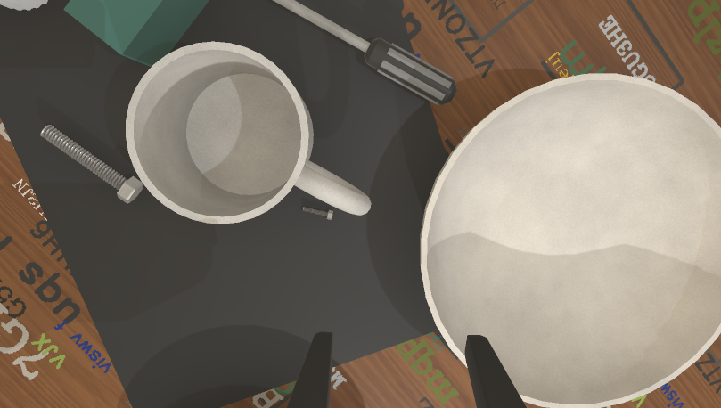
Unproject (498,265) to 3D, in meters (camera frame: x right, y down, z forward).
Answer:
(0.080, 0.036, 0.286)

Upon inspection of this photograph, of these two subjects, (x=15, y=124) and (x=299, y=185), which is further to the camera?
(x=15, y=124)

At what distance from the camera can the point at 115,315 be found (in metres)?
0.278

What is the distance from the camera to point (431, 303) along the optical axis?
0.781ft

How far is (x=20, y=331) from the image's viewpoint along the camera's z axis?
27.6 cm

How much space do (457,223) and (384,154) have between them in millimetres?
56

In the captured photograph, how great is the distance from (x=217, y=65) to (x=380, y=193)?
0.366ft

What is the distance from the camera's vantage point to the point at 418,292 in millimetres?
289

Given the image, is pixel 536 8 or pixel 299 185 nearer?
pixel 299 185

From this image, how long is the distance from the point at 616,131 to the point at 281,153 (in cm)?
18.2

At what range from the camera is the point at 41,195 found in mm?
266

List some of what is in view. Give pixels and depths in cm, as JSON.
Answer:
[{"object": "bolt", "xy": [320, 212], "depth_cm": 27.5}, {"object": "screwdriver", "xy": [383, 56], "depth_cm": 25.4}, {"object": "bowl", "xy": [584, 239], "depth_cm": 28.7}, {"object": "block", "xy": [138, 19], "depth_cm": 21.4}, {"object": "mug", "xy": [226, 136], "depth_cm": 26.5}]

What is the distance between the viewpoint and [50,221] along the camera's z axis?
10.57 inches

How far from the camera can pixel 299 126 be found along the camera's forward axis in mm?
267

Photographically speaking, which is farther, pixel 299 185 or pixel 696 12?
pixel 696 12

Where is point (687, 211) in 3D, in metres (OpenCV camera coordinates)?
(0.179, 0.004, 0.269)

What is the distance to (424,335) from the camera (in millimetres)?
294

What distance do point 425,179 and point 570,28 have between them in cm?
11.6
